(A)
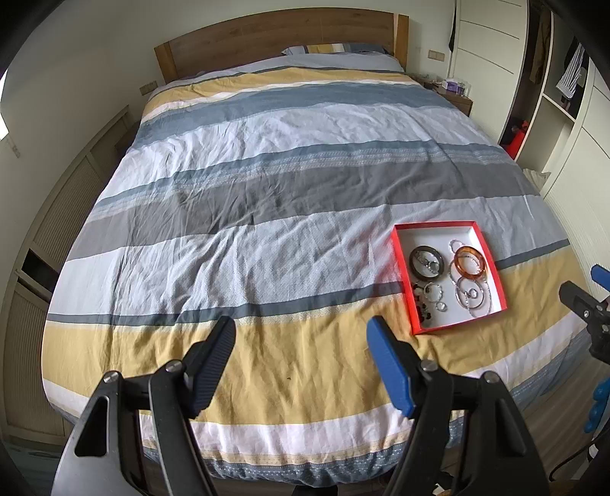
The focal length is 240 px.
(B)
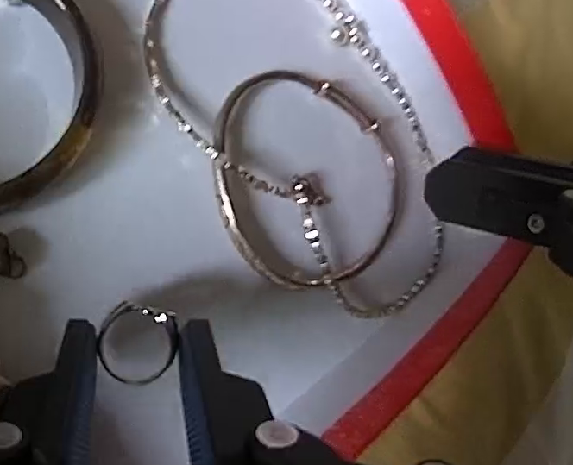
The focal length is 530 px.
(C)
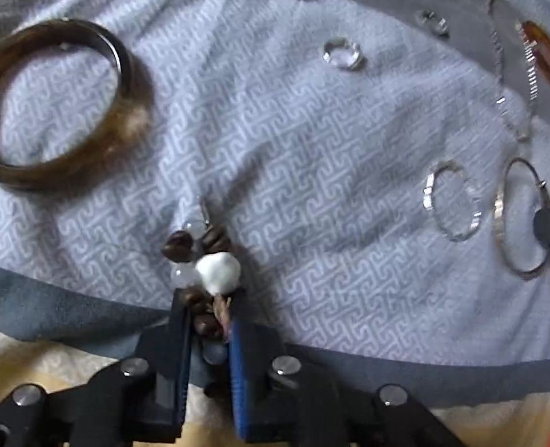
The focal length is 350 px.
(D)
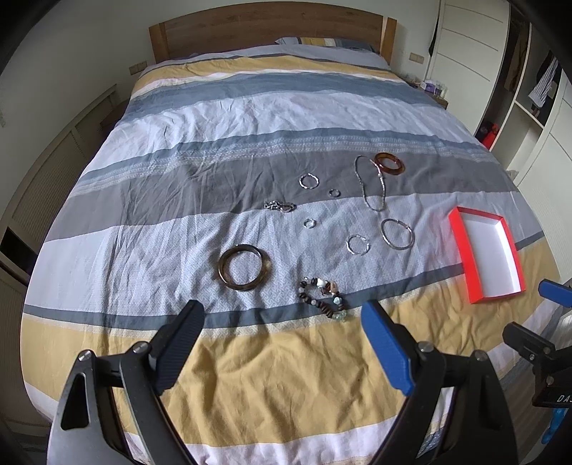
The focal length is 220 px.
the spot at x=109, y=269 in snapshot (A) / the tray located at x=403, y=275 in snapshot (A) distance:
0.67 meters
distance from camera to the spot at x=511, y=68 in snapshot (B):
0.24 meters
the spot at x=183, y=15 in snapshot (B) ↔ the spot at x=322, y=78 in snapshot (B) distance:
0.05 meters
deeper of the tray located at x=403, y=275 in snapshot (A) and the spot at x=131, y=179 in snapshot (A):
the spot at x=131, y=179 in snapshot (A)
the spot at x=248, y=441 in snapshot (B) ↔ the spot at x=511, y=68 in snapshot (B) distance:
0.23 meters
